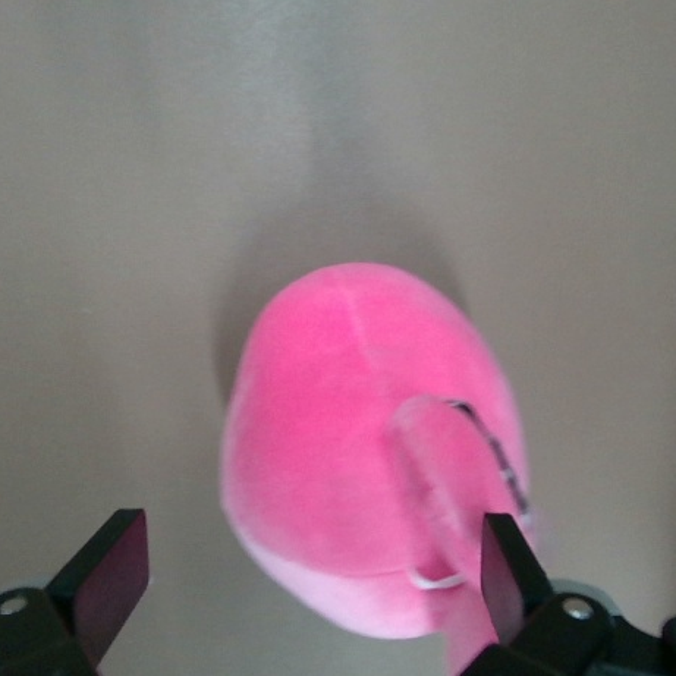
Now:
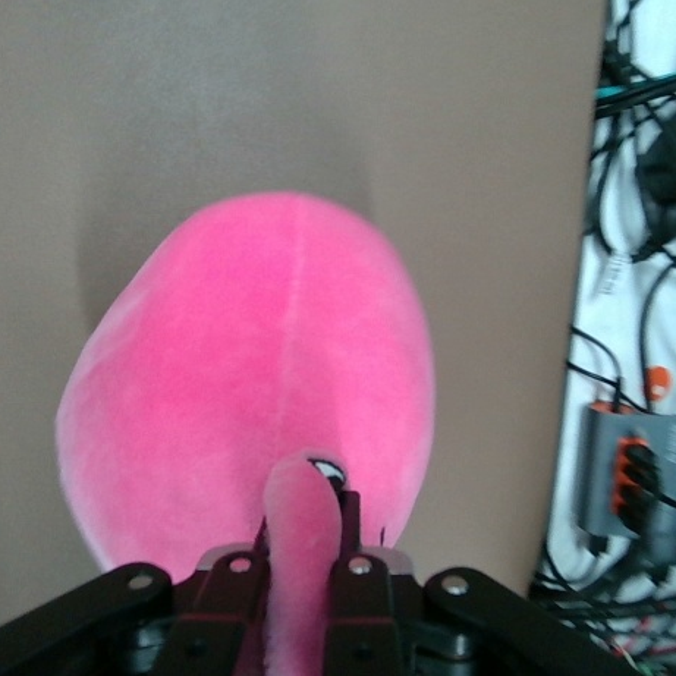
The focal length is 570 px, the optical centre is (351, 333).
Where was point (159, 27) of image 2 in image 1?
[278, 69]
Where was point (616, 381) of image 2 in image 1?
out of view
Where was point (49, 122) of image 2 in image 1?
[198, 171]
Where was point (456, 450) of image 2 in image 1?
[602, 423]
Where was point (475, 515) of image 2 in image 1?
[630, 486]
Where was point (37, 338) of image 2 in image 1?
[209, 358]
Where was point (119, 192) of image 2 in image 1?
[262, 221]
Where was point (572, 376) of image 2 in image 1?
out of view
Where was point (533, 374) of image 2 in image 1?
[674, 338]
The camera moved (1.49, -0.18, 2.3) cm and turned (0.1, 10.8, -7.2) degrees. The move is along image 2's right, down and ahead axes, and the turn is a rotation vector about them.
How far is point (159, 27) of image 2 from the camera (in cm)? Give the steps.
Same point in image 1: (278, 69)
Lens distortion: small
Without the rotation = (278, 69) rotated by (-0.1, -10.8, 7.2) degrees = (201, 46)
Parallax in x = 201 − 159 = 42 px
Pixels from centre = 201 − 351 = -150 px
Depth = (focal length × move right − pixels from centre × move ahead) ÷ parallax = (570 × 1.49 − (-150) × 2.3) ÷ 42 = (849.3 − (-345)) ÷ 42 = 1194.3 ÷ 42 = 28.4 cm
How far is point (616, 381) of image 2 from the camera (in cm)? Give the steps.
Same point in image 1: out of view, so can't triangulate
Depth by eye ≈ 40.2 cm
